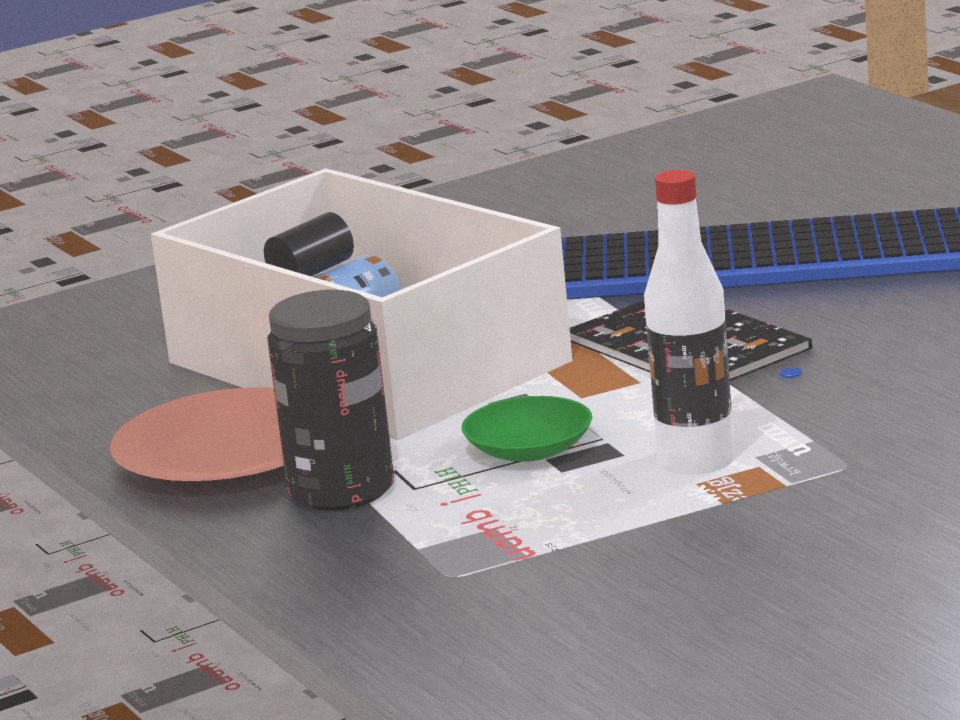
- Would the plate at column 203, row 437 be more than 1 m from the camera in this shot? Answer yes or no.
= Yes.
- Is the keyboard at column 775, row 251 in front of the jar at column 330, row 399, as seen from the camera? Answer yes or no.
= No.
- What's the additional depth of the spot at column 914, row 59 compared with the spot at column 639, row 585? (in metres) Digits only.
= 3.24
